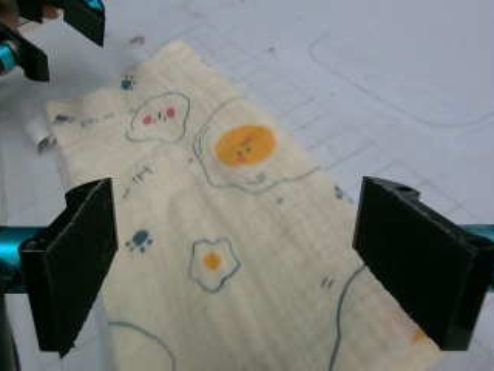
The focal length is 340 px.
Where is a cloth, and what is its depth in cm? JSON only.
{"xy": [243, 289], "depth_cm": 16.8}
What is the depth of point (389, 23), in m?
0.28
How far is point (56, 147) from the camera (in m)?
0.28
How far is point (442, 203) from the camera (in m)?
0.17
